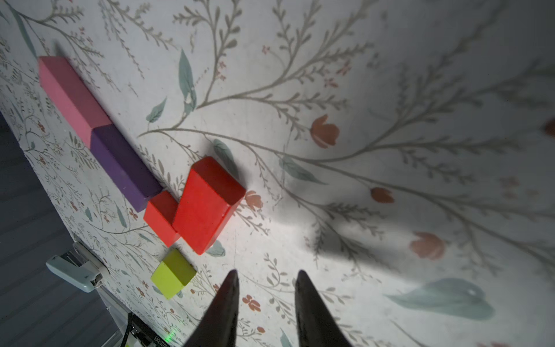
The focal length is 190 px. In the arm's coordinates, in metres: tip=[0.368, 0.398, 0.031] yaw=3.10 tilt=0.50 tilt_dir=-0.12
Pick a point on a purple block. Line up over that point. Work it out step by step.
Purple block: at (128, 171)
Spot straight below the gripper: (287, 251)
Error right in the picture ≈ -0.119 m
Error up in the picture ≈ 0.025 m
Picture right, in the arm's axes = (cos(yaw), sin(yaw)) = (cos(3.10), sin(3.10)) = (-0.999, 0.042)
Picture up, in the arm's axes = (-sin(yaw), cos(yaw)) = (-0.042, -0.999)
Move = error right × picture right + error up × picture up = -0.119 × (-0.999, 0.042) + 0.025 × (-0.042, -0.999) = (0.118, -0.030) m
Goal = tip + move = (0.368, 0.398) + (0.118, -0.030) = (0.486, 0.368) m
Length of the move = √(0.118² + (-0.030)²) = 0.122 m
Lined up to begin with (within 0.02 m)? 0.122 ≥ 0.02, so no
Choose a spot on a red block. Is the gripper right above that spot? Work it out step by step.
Red block: at (212, 192)
Spot straight below the gripper: (287, 251)
Error right in the picture ≈ -0.034 m
Error up in the picture ≈ 0.035 m
Picture right, in the arm's axes = (cos(yaw), sin(yaw)) = (cos(3.10), sin(3.10)) = (-0.999, 0.042)
Picture up, in the arm's axes = (-sin(yaw), cos(yaw)) = (-0.042, -0.999)
Move = error right × picture right + error up × picture up = -0.034 × (-0.999, 0.042) + 0.035 × (-0.042, -0.999) = (0.032, -0.036) m
Goal = tip + move = (0.368, 0.398) + (0.032, -0.036) = (0.400, 0.362) m
Length of the move = √(0.032² + (-0.036)²) = 0.048 m
Lined up (within 0.02 m)? 0.048 ≥ 0.02, so no
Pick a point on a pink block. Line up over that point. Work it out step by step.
Pink block: at (62, 84)
Spot straight below the gripper: (287, 251)
Error right in the picture ≈ -0.169 m
Error up in the picture ≈ 0.079 m
Picture right, in the arm's axes = (cos(yaw), sin(yaw)) = (cos(3.10), sin(3.10)) = (-0.999, 0.042)
Picture up, in the arm's axes = (-sin(yaw), cos(yaw)) = (-0.042, -0.999)
Move = error right × picture right + error up × picture up = -0.169 × (-0.999, 0.042) + 0.079 × (-0.042, -0.999) = (0.166, -0.086) m
Goal = tip + move = (0.368, 0.398) + (0.166, -0.086) = (0.534, 0.312) m
Length of the move = √(0.166² + (-0.086)²) = 0.187 m
Lined up to begin with (within 0.02 m)? 0.187 ≥ 0.02, so no
